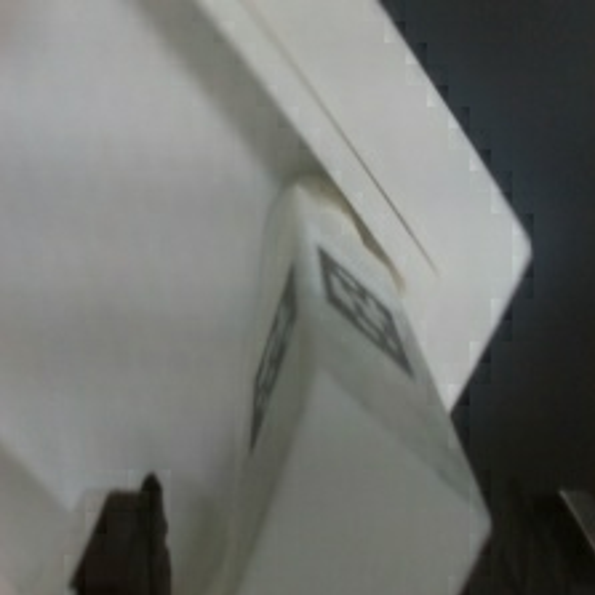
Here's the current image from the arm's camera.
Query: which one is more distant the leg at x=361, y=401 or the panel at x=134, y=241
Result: the panel
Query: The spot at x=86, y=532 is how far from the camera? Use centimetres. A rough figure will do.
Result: roughly 7 centimeters
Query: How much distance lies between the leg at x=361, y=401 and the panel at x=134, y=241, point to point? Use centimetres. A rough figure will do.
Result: roughly 11 centimeters
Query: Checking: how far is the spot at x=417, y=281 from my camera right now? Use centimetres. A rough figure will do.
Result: roughly 13 centimeters
